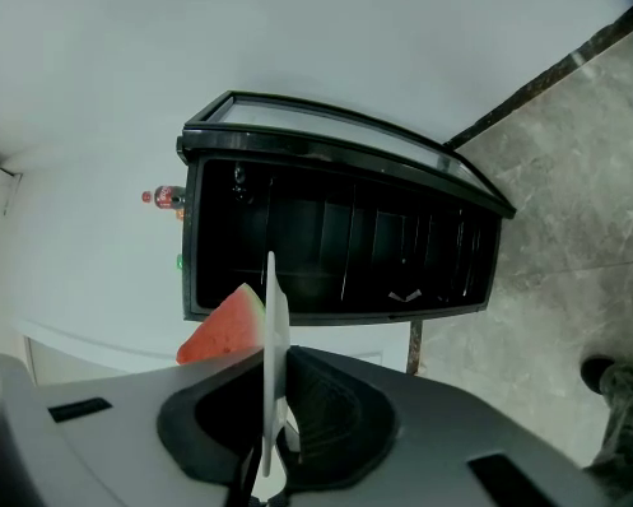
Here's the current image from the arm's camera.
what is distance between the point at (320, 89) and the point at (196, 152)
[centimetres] roughly 49.4 centimetres
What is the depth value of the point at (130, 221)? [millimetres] roughly 559 millimetres
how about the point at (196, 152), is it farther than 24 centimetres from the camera yep
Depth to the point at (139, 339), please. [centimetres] roughly 57.7 centimetres
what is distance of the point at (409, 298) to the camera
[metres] roughly 0.581 metres
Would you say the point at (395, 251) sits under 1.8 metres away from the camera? yep
